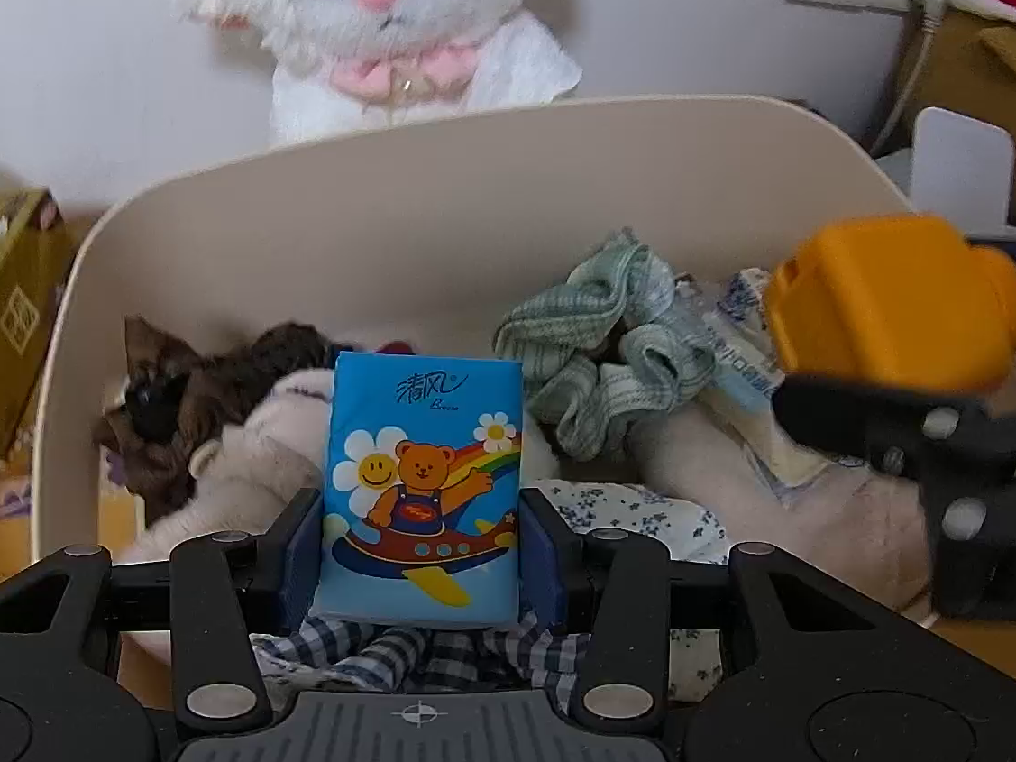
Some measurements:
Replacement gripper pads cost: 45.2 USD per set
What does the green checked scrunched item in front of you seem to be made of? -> Soft woven fabric
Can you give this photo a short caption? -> Gripper holding a blue packet with a cartoon bear
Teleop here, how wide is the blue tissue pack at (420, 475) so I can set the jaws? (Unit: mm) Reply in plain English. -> For the blue tissue pack at (420, 475), the width is 42 millimetres.
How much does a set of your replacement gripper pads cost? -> A set of replacement gripper pads costs 45.2 USD.
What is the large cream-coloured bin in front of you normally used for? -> It is normally used for storing and holding loose items.
